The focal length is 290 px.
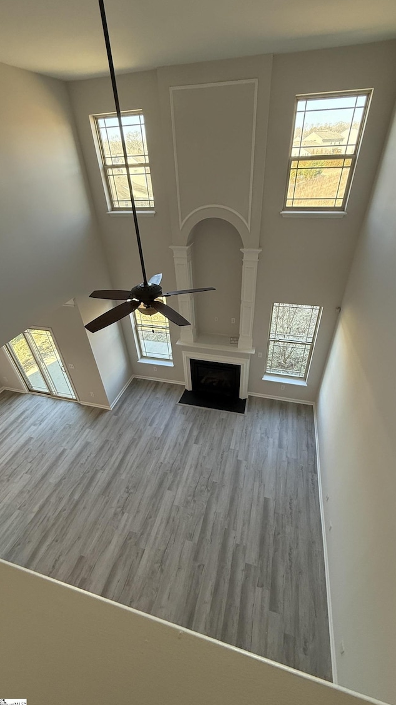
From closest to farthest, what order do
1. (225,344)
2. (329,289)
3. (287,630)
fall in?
(287,630), (329,289), (225,344)

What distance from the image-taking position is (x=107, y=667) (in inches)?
27.6

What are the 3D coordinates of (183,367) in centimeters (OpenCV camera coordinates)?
(-33, 34, 661)

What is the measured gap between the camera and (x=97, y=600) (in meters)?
0.80

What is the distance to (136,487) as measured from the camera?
16.0 ft

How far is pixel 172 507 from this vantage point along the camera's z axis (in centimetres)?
456

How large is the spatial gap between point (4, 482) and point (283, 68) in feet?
24.2

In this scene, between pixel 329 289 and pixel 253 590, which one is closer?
pixel 253 590

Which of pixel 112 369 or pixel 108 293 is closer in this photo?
pixel 108 293

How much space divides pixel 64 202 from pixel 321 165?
3.80m

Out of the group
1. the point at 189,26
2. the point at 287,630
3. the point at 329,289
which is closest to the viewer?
the point at 189,26

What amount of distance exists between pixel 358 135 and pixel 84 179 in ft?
13.5

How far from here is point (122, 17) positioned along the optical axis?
2594 millimetres

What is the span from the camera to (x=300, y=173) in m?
4.19

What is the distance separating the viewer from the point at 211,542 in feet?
13.6

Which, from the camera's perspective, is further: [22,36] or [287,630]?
[287,630]

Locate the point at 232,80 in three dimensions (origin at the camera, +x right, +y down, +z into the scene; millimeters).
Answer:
(435, -3416, 3664)

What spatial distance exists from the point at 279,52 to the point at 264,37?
55 centimetres

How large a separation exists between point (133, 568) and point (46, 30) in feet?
19.9

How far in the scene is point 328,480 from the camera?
419 centimetres

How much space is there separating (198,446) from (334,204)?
4579 millimetres

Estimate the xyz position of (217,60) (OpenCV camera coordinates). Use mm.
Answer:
(236, -3622, 3619)

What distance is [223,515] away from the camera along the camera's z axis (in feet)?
14.5
